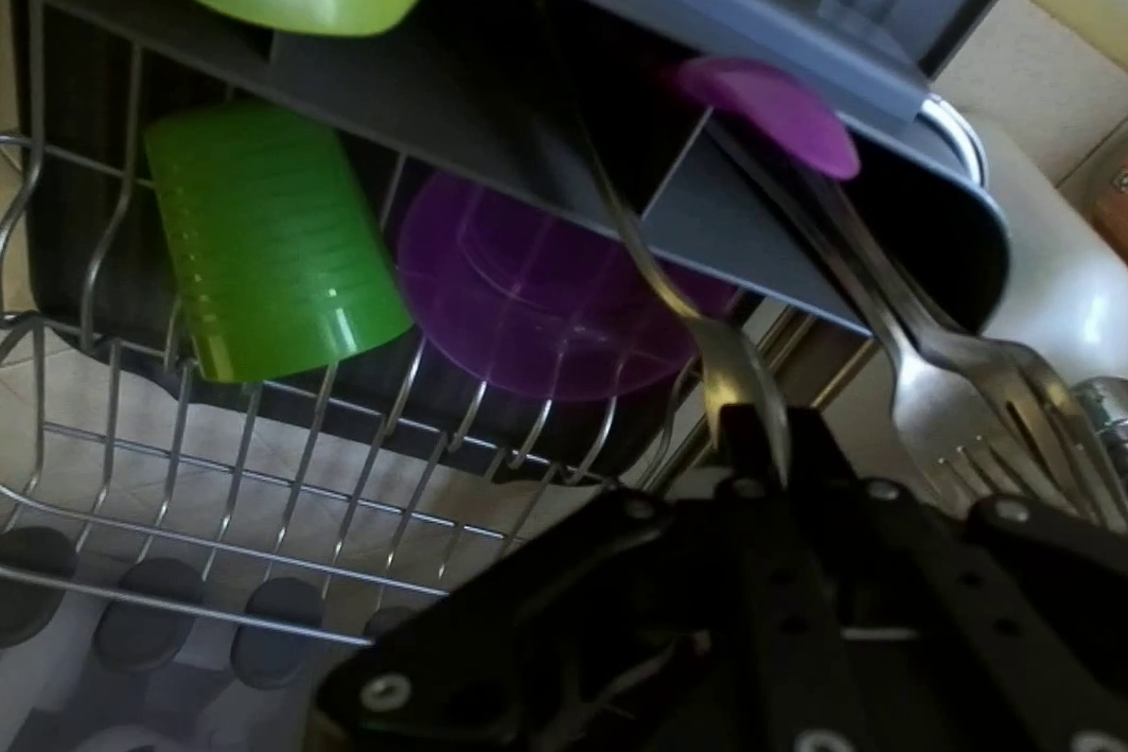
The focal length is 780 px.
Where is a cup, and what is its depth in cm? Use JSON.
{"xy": [270, 241], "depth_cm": 25.0}
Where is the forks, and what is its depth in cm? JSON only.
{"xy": [938, 404], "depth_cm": 22.6}
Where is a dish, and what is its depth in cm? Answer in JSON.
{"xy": [534, 308], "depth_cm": 34.5}
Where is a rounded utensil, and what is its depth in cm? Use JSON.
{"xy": [777, 114], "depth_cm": 14.4}
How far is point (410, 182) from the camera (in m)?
0.312
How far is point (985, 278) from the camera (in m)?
0.216
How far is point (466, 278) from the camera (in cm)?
32.8
